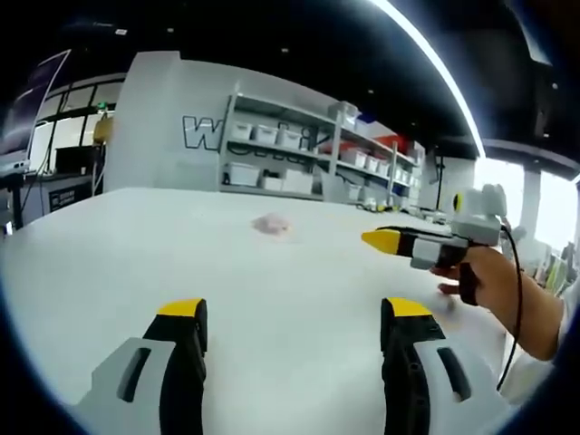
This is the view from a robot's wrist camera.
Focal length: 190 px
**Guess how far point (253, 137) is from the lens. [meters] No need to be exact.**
2.4

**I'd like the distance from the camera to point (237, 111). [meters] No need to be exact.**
2.5

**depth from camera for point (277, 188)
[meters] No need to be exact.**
2.6

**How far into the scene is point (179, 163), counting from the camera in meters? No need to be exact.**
1.1

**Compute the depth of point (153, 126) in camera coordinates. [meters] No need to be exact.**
1.9

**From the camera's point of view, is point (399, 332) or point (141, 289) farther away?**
point (141, 289)

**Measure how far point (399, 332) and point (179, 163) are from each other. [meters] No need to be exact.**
1.4

